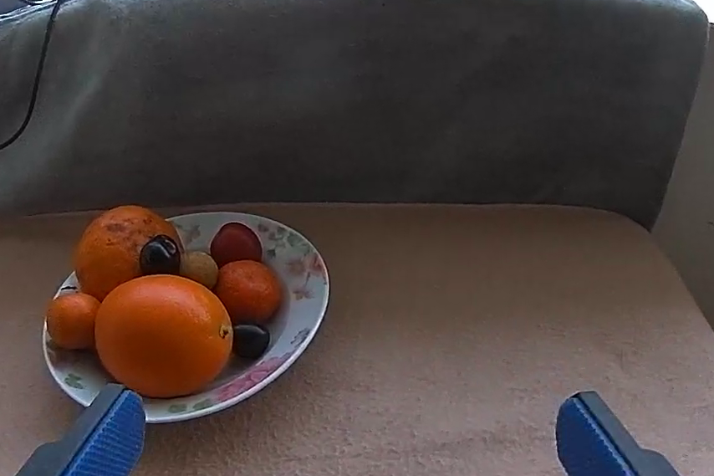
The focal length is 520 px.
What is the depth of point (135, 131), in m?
0.346
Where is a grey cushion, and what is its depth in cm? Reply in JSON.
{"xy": [276, 88], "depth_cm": 33.8}
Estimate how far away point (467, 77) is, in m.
0.331
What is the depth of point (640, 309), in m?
0.303
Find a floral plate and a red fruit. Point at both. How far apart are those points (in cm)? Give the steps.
Floral plate: pixel (305, 263), depth: about 32.0 cm
Red fruit: pixel (236, 244), depth: about 32.2 cm
Offset in the image plane: about 4.6 cm
Depth offset = 32.2 - 32.0 = 0.2 cm
Straight-line distance = sqrt(offset in the image plane^2 + depth offset^2) = sqrt(4.6^2 + 0.2^2) = 4.6 cm
